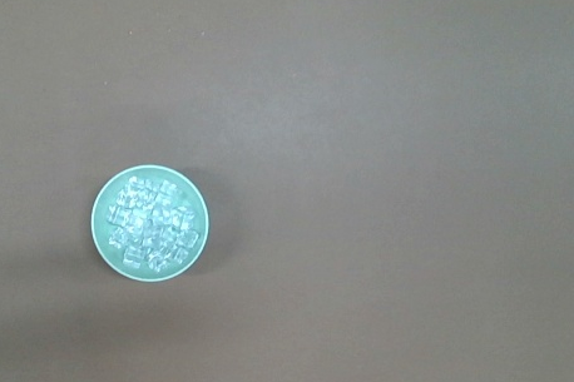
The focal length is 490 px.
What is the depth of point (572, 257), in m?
0.63
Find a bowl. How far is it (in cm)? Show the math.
Pixel: (98, 231)
Edges: (149, 165), (149, 282)
Apparent size = 282 - 165 = 117 px
True size ≈ 13.8 cm
Depth = focal length * true size / apparent size = 490 * 13.8 / 117 = 57.8 cm
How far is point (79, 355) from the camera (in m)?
0.63
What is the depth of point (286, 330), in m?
0.63
